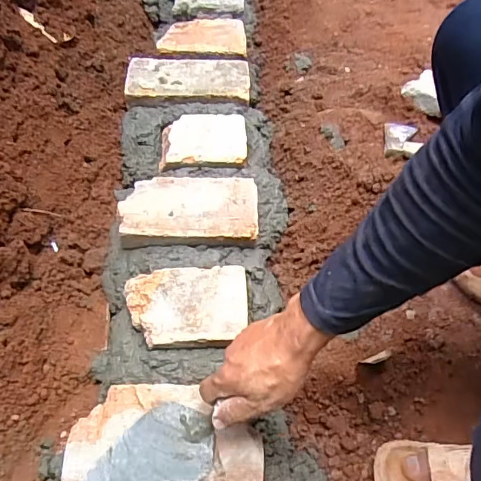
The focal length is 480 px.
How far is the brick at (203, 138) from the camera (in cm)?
79.3
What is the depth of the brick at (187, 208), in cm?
70.9
